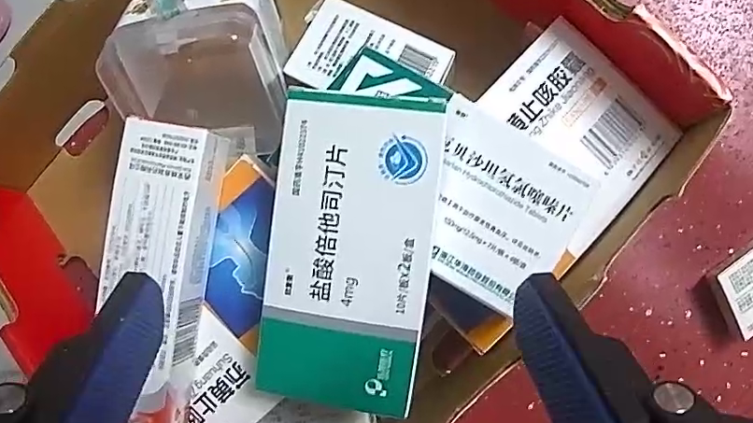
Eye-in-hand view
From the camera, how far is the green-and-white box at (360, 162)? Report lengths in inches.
7.5 inches

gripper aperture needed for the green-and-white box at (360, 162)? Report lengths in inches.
2.1 inches

